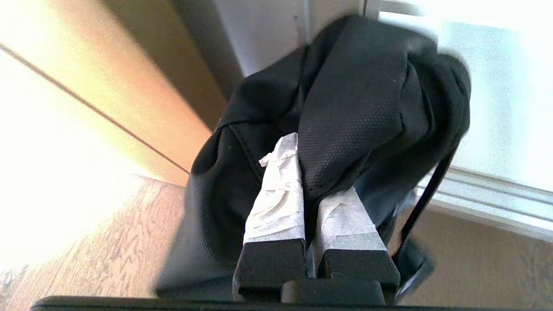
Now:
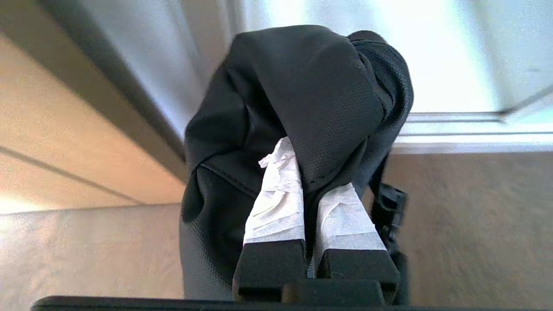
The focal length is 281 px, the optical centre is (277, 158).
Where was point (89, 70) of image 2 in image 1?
[223, 108]
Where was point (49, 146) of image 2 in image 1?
[175, 150]
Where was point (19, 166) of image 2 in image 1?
[149, 153]
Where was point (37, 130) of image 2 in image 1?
[171, 140]
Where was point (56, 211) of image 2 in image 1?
[159, 182]
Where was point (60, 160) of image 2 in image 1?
[178, 158]
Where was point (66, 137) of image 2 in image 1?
[189, 149]
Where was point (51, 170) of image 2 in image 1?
[168, 161]
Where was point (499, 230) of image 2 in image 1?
out of view
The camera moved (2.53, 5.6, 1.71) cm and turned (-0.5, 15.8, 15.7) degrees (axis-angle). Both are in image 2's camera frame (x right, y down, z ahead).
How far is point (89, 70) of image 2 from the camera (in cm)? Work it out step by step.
Same point in image 1: (223, 108)
Lens distortion: small
With the camera's turn undone = (223, 108) rotated by (0.5, -15.8, -15.7) degrees = (123, 130)
Parallax in y = 130 - 70 = 60 px
Pixels from centre = 130 - 158 = -28 px
Depth = (focal length * move down - pixels from centre * move ahead) / parallax = (281 * 5.6 - (-28) * 1.71) / 60 = (1573.6 - (-47.88)) / 60 = 1621.48 / 60 = 27.0 cm
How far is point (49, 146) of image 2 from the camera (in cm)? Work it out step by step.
Same point in image 1: (175, 150)
Lens distortion: small
With the camera's turn undone = (175, 150) rotated by (0.5, -15.8, -15.7) degrees = (77, 190)
Parallax in y = 190 - 146 = 44 px
Pixels from centre = 190 - 158 = 32 px
Depth = (focal length * move down - pixels from centre * move ahead) / parallax = (281 * 5.6 - 32 * 1.71) / 44 = (1573.6 - 54.72) / 44 = 1518.88 / 44 = 34.5 cm
